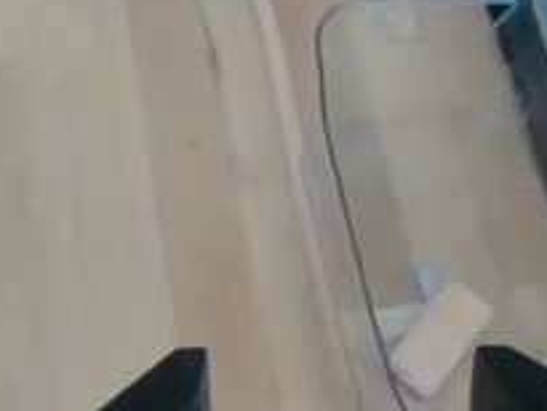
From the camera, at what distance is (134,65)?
0.55 meters

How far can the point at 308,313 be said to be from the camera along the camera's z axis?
19.27 inches

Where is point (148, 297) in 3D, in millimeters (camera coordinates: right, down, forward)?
(-71, 52, 480)

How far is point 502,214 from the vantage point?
1.763ft

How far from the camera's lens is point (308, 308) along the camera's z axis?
49.0cm

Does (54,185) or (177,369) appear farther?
(54,185)

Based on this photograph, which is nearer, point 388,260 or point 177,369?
point 177,369

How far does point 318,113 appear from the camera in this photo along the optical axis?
55.1cm

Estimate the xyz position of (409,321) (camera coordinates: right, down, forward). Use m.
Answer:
(0.078, 0.067, 0.496)

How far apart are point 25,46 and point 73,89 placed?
43mm

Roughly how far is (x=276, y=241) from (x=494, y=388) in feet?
1.35

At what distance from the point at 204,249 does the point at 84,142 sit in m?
0.10

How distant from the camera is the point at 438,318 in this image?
0.48 metres

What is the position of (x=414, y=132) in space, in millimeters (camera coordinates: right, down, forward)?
(90, -46, 556)

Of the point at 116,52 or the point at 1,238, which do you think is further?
the point at 116,52

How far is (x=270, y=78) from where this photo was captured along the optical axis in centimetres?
55.7

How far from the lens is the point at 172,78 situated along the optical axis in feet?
1.79

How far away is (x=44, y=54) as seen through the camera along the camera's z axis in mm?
541

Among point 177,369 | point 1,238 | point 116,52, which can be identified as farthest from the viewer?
point 116,52

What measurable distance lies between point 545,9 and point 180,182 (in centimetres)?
28.5

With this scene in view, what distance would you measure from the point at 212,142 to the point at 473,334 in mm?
193

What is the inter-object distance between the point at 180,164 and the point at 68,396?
15.4 centimetres

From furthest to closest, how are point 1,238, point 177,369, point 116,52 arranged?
1. point 116,52
2. point 1,238
3. point 177,369
